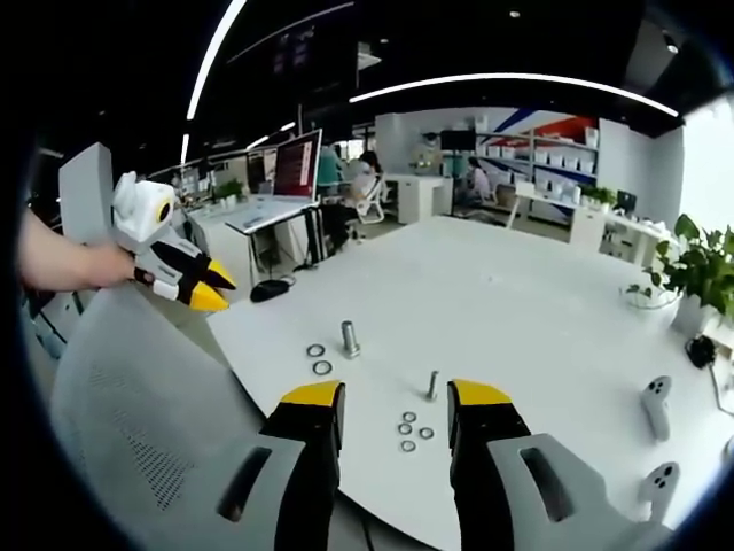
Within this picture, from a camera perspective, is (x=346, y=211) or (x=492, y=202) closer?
(x=346, y=211)

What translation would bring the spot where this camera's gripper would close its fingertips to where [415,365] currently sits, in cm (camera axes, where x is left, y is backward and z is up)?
(-3.5, -23.6, -8.8)

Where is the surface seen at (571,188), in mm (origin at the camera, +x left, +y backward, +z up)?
(-2443, -2366, 1137)

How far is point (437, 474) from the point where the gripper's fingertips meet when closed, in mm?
190

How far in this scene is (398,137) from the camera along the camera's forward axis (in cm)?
551.6

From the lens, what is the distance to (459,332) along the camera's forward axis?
0.43m

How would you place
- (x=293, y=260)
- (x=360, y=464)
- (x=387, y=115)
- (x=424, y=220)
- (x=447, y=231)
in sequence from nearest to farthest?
1. (x=360, y=464)
2. (x=447, y=231)
3. (x=424, y=220)
4. (x=293, y=260)
5. (x=387, y=115)

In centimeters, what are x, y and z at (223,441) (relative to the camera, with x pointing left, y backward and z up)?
(22.3, -21.5, -22.7)

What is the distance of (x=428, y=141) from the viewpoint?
17.333 ft

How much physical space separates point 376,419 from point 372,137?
6.77 m

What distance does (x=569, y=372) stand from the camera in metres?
0.30

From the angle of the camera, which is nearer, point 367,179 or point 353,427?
point 353,427

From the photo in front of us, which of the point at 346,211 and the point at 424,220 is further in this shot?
the point at 346,211

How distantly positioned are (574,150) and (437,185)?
322.3cm

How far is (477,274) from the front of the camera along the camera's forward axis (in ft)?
2.09

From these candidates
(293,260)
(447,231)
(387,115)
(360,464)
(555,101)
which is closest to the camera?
(360,464)

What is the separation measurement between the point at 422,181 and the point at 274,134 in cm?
391.0

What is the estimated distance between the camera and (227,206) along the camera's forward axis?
232.7cm

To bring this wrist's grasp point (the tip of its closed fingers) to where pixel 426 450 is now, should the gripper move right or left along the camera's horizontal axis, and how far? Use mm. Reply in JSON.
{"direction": "right", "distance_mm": 36}

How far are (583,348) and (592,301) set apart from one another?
0.753 ft

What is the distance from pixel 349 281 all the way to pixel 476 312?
1.064 ft

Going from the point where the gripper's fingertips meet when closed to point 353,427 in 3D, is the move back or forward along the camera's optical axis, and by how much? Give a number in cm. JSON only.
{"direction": "forward", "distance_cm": 13.9}

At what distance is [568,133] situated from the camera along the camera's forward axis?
337.9 centimetres

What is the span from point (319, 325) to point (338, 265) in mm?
286

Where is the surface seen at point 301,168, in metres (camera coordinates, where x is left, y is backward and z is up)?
(0.290, -0.733, 0.363)

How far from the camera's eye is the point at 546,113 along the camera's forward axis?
350.5 cm

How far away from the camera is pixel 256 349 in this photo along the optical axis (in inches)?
15.48
